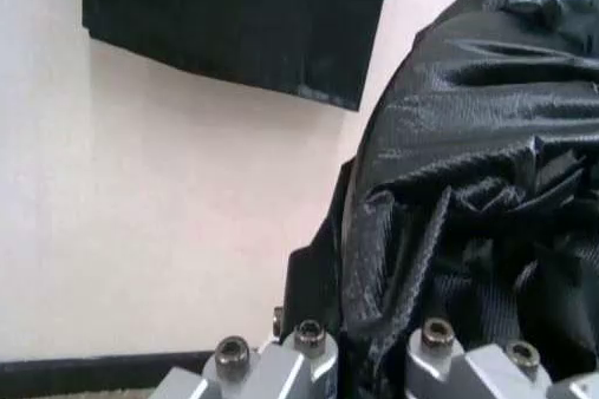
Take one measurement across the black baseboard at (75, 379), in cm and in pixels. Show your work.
Real size ≈ 4.4 cm
Edges: (74, 359), (76, 392)
Size in pixels = √((76 - 74)² + (392 - 359)²) = 33 px
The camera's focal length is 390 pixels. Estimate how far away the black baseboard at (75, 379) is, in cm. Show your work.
Depth = focal length · real size / size in pixels = 390 · 4.4 / 33 = 52.0 cm
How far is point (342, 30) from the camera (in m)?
0.44
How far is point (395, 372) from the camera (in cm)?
9.7
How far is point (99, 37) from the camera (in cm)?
35.1
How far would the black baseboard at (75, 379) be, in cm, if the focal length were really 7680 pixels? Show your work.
Depth = focal length · real size / size in pixels = 7680 · 4.4 / 33 = 1024.0 cm
